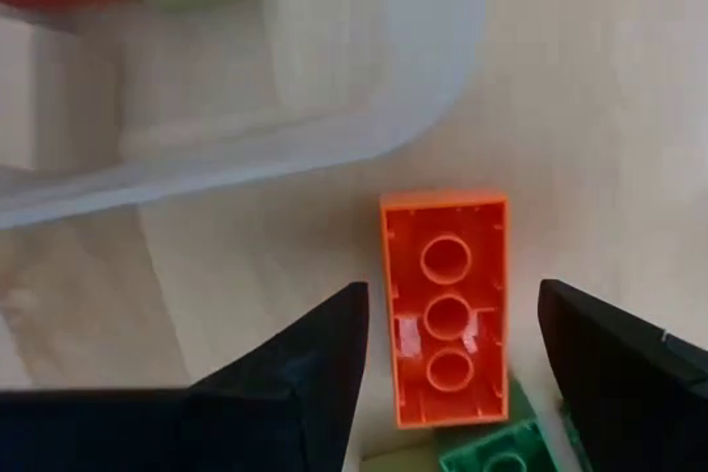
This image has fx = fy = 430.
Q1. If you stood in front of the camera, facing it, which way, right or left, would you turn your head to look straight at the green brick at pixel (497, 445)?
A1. left

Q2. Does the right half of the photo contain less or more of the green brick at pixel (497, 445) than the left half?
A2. more

